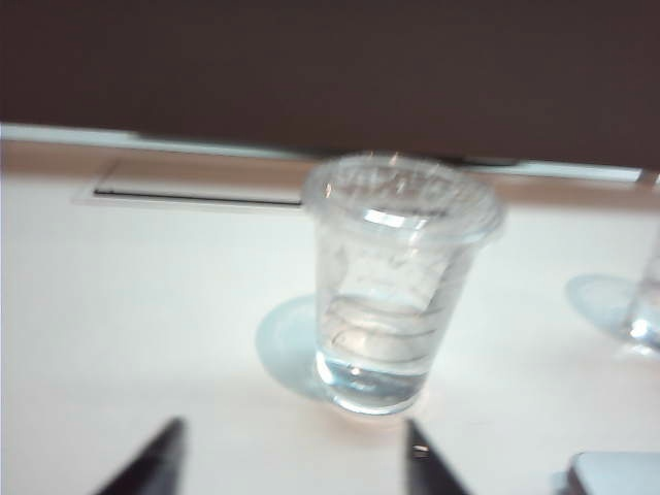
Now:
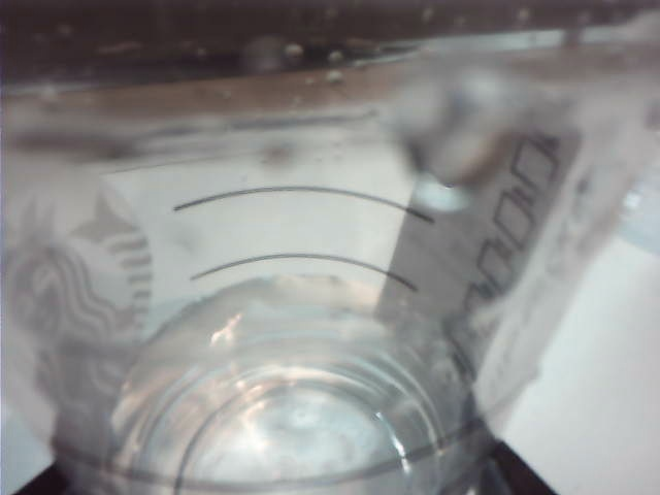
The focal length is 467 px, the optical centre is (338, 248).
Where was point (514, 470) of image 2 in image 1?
on the gripper
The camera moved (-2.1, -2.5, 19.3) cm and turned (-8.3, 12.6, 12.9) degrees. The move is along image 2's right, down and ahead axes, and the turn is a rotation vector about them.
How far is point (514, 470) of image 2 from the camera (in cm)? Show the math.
In image 1: it moves with the camera, so can't triangulate
Estimated depth ≈ 7.9 cm
